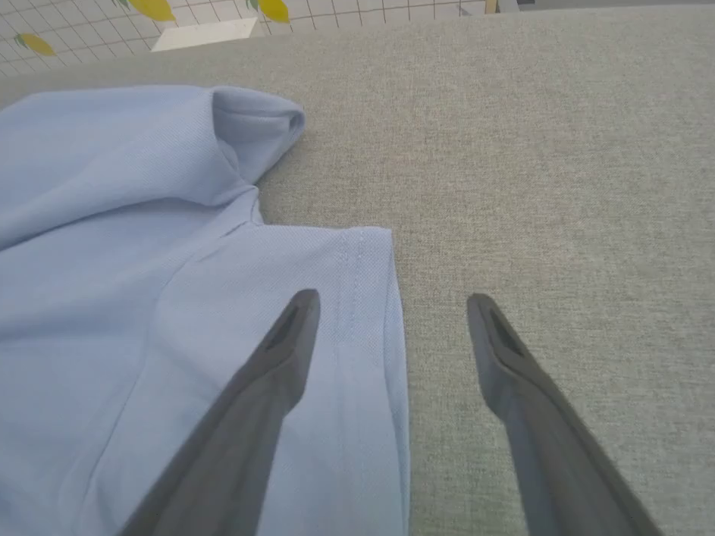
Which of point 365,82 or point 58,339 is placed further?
point 365,82

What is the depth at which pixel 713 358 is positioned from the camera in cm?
12.8

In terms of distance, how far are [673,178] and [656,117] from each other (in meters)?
0.043

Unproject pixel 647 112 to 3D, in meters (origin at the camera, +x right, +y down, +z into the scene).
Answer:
(0.156, -0.083, 0.188)

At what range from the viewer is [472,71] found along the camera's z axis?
0.740 ft

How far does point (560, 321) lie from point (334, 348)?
90mm

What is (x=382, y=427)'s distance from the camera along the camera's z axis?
0.133 m

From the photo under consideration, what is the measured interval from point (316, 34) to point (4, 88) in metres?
0.289

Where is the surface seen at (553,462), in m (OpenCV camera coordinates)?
(0.034, 0.033, 0.061)

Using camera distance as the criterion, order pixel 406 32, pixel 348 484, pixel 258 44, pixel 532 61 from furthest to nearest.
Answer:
1. pixel 258 44
2. pixel 406 32
3. pixel 532 61
4. pixel 348 484

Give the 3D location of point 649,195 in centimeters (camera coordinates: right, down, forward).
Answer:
(13.5, -3.3, 16.3)

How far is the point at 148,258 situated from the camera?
0.581 feet

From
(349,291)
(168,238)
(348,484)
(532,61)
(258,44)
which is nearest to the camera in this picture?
(348,484)

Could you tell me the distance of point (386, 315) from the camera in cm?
15.2

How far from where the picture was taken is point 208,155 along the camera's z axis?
0.168m

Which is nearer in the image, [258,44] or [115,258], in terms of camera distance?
[115,258]

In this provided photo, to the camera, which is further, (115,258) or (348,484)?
(115,258)

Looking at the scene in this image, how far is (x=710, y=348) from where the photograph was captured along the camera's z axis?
130 mm

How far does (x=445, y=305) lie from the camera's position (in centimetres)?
15.4

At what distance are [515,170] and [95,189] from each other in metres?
0.195

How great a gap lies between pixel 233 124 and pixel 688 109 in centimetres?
23.8

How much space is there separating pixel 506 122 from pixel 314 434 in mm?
182

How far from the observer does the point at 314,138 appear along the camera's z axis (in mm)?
217
